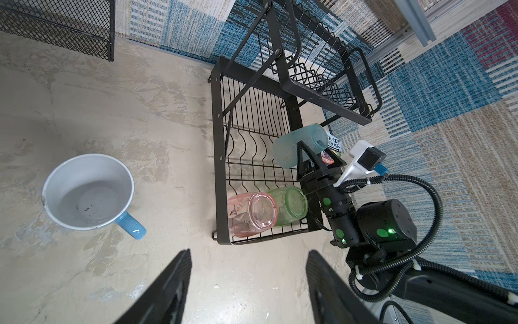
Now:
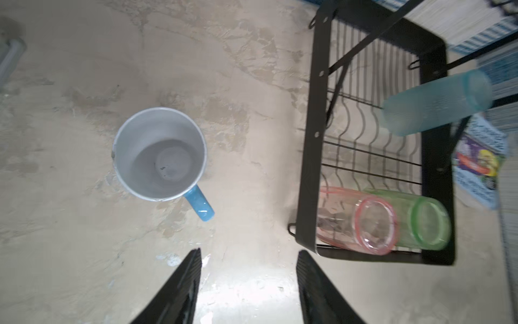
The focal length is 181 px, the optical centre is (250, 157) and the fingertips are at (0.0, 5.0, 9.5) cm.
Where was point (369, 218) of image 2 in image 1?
[258, 207]
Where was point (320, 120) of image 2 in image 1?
[222, 149]
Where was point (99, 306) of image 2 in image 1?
out of view
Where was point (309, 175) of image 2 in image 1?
[220, 190]
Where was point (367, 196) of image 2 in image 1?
[256, 193]
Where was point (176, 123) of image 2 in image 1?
[101, 165]
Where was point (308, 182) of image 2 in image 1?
[220, 195]
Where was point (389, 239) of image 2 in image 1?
[274, 218]
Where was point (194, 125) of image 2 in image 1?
[119, 164]
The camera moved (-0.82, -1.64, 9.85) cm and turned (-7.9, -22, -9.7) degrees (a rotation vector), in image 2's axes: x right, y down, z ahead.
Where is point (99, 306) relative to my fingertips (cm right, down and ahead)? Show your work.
Same point in image 1: out of view, so can't triangulate
Depth by eye ≈ 22.5 cm
Right of the camera ≈ -18.7 cm
Down from the camera ≈ 17.4 cm
From the fingertips = (right, down, depth) - fingertips = (-18.7, 17.4, 22.5) - (0.0, 5.0, 9.5) = (-18.7, 12.4, 13.0) cm
Between the fingers? no
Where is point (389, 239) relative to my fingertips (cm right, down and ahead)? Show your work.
Same point in image 1: (274, 218)
Lens distortion: small
Without the rotation = (274, 218) rotated by (7.9, 22, 9.7) degrees = (339, 206)
Parallax in x = 339 - 389 = -50 px
Pixels from centre = 339 - 250 = 89 px
Depth = (focal length · move right - pixels from centre · move ahead) / parallax = (181 · (-0.82) - 89 · 9.85) / (-50) = (-148.42 - 876.65) / (-50) = -1025.07 / (-50) = 20.5 cm
Right of the camera ≈ 15.8 cm
Down from the camera ≈ 8.7 cm
From the fingertips = (right, down, depth) - fingertips = (15.8, 8.7, 20.5) - (0.0, 5.0, 9.5) = (15.8, 3.7, 11.0) cm
Between the fingers? no
